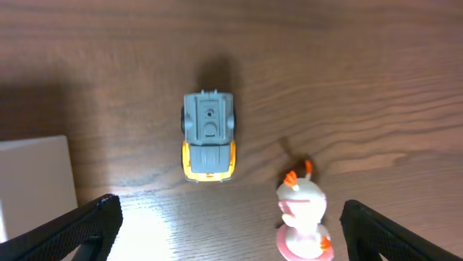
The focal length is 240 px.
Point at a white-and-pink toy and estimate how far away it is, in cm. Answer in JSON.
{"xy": [302, 236], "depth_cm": 27.7}
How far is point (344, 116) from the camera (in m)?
0.32
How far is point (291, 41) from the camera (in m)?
0.30
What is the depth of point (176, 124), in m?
0.29
